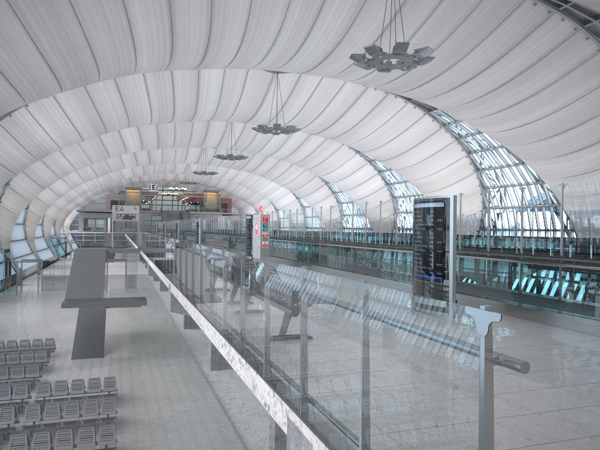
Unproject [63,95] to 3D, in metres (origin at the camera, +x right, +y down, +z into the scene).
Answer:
(-17.82, -9.78, 39.16)

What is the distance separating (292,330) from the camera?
3867 millimetres

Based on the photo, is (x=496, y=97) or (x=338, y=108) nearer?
(x=496, y=97)

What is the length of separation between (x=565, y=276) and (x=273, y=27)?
24.6 m

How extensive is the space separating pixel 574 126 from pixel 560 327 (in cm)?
3345

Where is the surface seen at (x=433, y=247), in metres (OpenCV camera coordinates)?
(2.11, 0.36, 8.19)

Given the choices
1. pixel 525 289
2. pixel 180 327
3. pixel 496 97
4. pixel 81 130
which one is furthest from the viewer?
pixel 81 130

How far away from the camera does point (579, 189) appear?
8.92m

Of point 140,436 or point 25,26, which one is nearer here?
point 140,436

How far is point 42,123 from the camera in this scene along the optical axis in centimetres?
4046

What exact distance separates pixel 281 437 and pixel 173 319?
23869mm

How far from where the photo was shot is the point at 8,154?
41.1 meters

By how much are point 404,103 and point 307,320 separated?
153 feet

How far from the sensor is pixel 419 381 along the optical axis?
88.4 inches

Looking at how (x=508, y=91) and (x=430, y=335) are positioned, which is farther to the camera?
(x=508, y=91)

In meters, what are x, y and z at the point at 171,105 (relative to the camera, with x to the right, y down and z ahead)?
(-11.04, -10.33, 44.80)

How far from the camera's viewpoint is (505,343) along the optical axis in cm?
623

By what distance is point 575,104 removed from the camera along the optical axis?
112 ft

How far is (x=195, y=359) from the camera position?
25.2 metres

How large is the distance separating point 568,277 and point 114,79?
128 ft

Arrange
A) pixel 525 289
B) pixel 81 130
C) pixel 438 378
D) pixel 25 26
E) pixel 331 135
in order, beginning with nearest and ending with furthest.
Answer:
pixel 438 378 < pixel 525 289 < pixel 25 26 < pixel 81 130 < pixel 331 135

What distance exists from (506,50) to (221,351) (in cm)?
3069

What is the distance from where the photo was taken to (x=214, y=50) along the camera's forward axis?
29.7 metres
